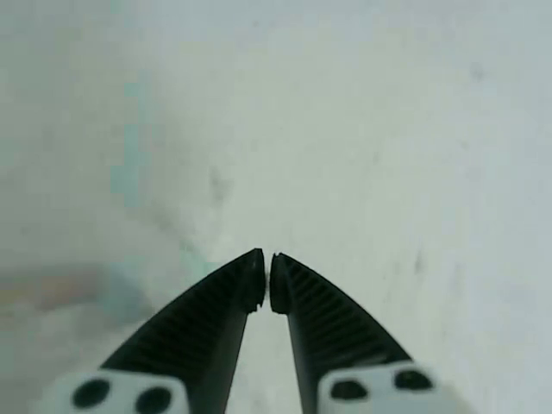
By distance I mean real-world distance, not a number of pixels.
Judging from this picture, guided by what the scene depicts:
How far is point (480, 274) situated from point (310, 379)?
178 mm

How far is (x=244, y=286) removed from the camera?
0.400 ft

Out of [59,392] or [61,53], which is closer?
[59,392]

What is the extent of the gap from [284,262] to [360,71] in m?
0.138

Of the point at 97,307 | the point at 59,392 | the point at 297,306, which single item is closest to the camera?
the point at 59,392

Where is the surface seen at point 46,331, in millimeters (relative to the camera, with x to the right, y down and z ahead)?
(-125, 66, 206)

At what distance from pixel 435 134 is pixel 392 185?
1.54 inches

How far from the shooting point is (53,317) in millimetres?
207

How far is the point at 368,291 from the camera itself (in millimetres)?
221

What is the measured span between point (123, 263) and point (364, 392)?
0.169 m

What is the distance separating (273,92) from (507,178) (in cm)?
14.6

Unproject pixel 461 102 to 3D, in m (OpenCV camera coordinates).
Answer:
(0.105, -0.062, 0.229)

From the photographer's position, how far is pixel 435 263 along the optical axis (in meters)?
0.224

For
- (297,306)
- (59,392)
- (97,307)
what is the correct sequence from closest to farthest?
(59,392) < (297,306) < (97,307)

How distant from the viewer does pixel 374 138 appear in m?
0.224

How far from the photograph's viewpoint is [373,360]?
0.282 feet

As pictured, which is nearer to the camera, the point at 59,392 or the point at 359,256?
the point at 59,392

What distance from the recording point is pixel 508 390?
225 mm

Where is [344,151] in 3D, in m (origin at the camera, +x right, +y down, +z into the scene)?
(0.035, -0.032, 0.223)

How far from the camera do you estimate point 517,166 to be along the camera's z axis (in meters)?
0.230

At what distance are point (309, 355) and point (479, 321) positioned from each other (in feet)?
0.568

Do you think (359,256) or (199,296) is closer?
(199,296)

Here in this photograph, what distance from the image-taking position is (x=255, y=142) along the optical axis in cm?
21.9
